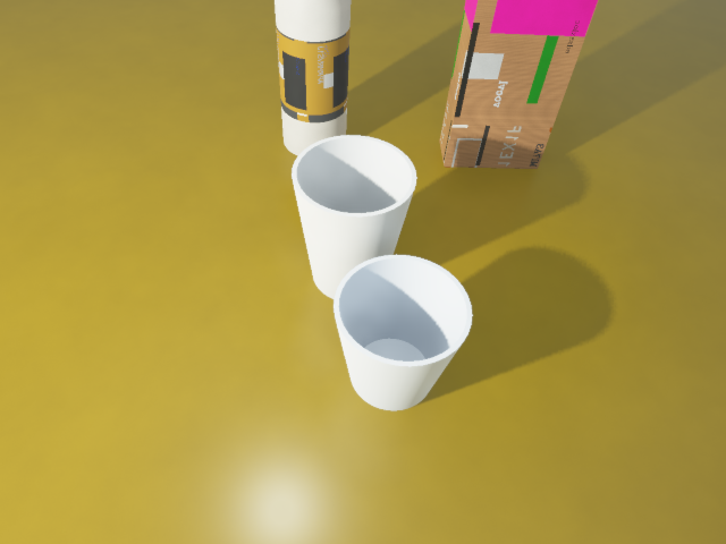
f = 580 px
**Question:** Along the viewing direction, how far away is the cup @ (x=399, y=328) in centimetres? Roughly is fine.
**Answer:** 40 cm

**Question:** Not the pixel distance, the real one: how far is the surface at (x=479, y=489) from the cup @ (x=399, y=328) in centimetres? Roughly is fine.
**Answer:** 11 cm

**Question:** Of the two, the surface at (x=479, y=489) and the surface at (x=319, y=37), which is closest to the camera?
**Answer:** the surface at (x=479, y=489)

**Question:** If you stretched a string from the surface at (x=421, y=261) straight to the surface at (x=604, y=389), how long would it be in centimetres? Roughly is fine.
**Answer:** 16 cm

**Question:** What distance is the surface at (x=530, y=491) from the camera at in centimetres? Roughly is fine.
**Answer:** 35 cm

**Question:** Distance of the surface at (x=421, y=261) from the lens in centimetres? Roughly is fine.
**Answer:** 36 cm

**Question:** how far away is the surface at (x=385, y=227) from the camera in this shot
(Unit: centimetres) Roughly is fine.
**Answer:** 36 cm

